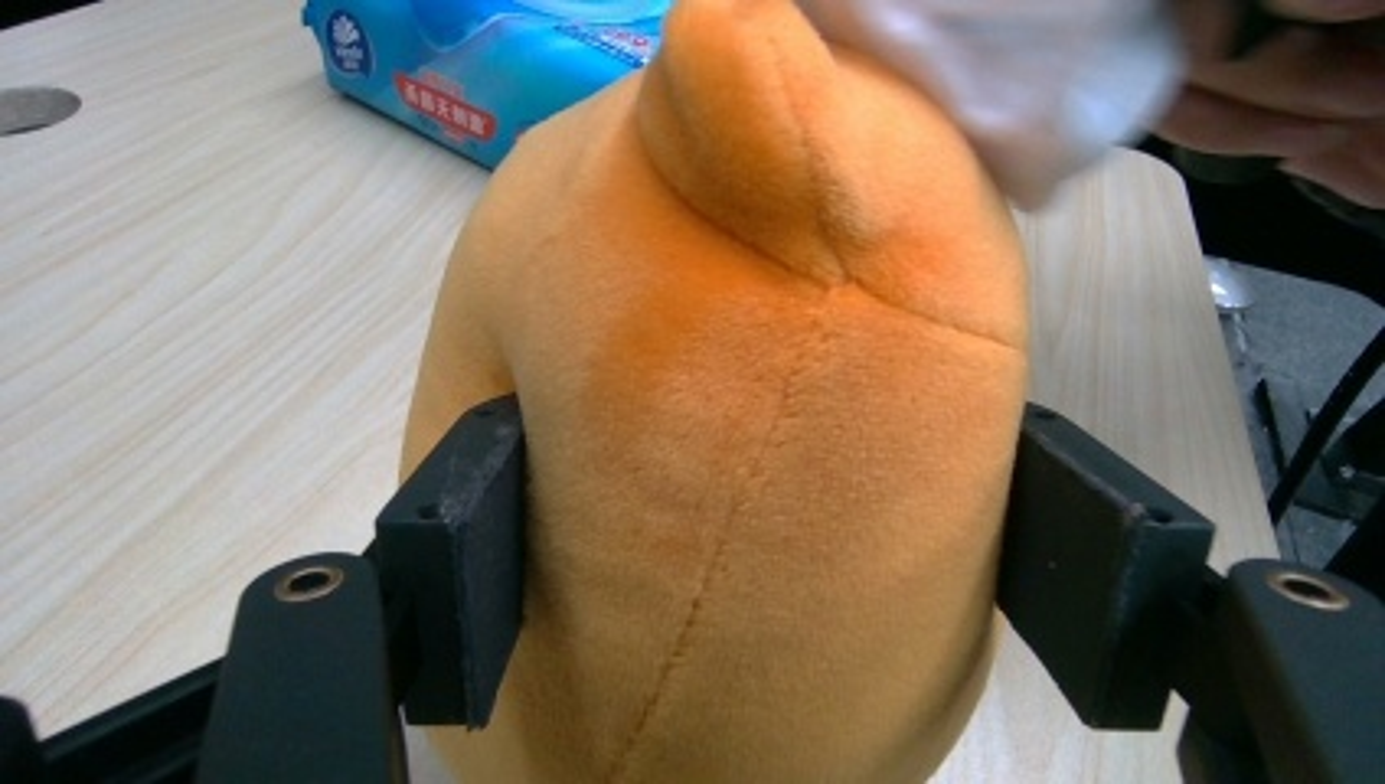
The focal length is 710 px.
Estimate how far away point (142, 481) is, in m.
0.189
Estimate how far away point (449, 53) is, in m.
0.280
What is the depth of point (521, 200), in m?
0.090
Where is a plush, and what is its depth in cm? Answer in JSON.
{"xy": [733, 285], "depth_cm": 7.2}
